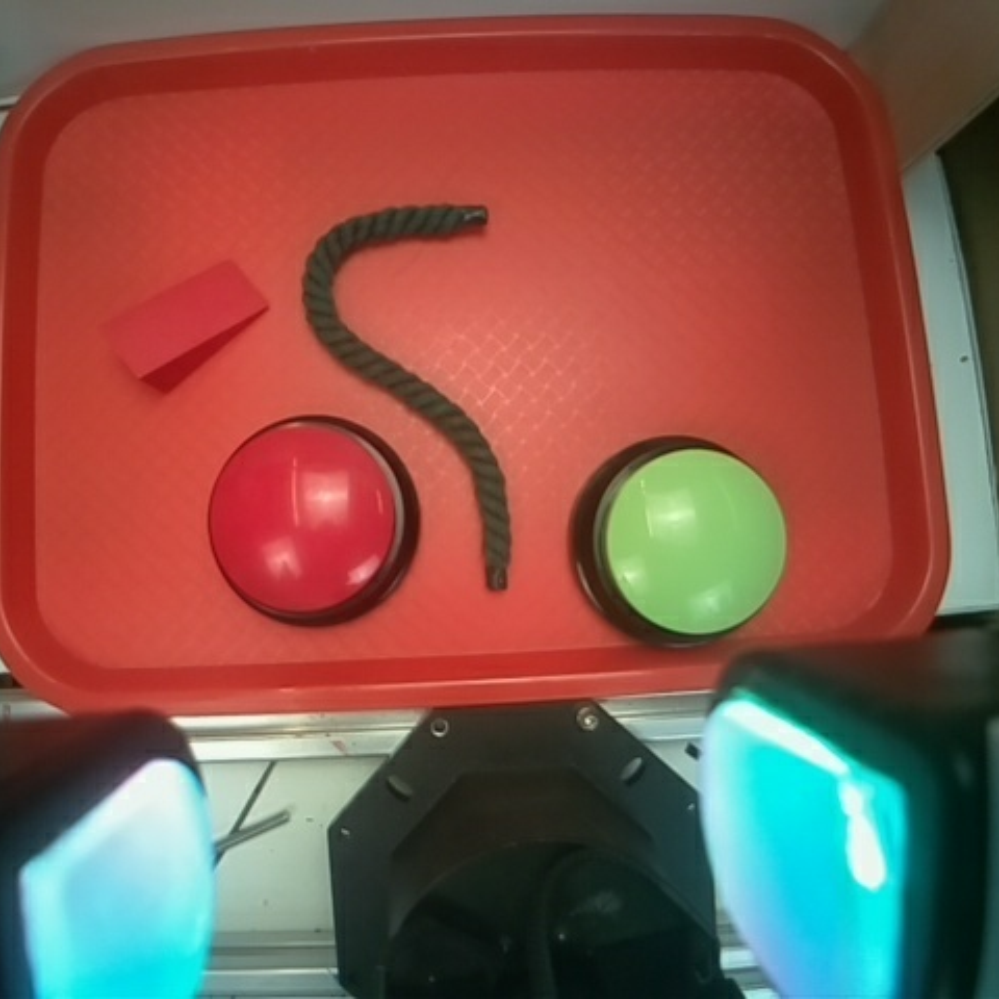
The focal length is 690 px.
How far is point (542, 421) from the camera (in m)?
0.299
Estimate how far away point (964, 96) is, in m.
0.258
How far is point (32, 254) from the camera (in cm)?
29.6
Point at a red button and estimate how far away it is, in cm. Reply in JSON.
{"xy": [306, 521], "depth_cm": 26.4}
